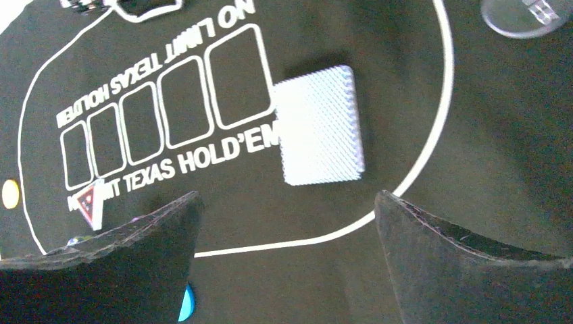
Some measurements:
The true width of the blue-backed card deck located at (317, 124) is 0.07 m.
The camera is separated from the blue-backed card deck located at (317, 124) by 0.24 m.
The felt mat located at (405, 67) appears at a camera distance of 0.22 m.
